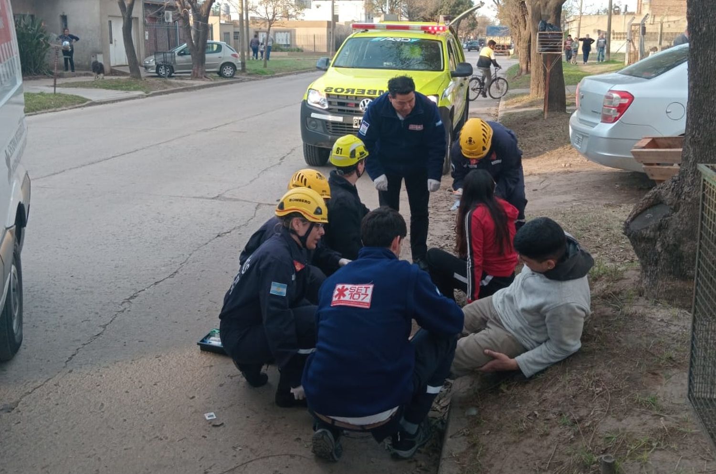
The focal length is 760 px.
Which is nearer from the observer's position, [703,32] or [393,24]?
[703,32]

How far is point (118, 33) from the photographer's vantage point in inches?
1460

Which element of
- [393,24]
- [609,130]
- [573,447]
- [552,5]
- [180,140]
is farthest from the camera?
[552,5]

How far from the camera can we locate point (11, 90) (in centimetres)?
543

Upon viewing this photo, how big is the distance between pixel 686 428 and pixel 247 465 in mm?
2099

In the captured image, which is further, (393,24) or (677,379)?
(393,24)

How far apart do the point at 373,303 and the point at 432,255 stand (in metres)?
2.02

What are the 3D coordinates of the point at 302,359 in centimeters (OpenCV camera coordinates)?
(-31, 69, 427)

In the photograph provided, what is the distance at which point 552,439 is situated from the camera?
364cm

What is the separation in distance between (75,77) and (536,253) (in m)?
30.1

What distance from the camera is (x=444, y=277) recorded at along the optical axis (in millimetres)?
5543

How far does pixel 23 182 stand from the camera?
5648 mm

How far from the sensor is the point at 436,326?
371 cm

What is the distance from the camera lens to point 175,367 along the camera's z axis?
4898mm

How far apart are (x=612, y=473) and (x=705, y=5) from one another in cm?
293

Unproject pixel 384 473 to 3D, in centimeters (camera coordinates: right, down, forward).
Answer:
(13, 120, 385)

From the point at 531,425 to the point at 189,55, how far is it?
109 feet

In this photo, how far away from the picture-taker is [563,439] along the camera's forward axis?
11.8 feet

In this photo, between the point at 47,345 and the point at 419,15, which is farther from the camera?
the point at 419,15

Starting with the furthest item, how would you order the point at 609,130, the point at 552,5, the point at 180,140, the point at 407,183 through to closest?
1. the point at 552,5
2. the point at 180,140
3. the point at 609,130
4. the point at 407,183

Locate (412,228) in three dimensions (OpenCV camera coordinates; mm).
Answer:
(498, -80, 6941)

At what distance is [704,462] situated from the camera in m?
3.16

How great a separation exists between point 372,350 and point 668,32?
2003 inches
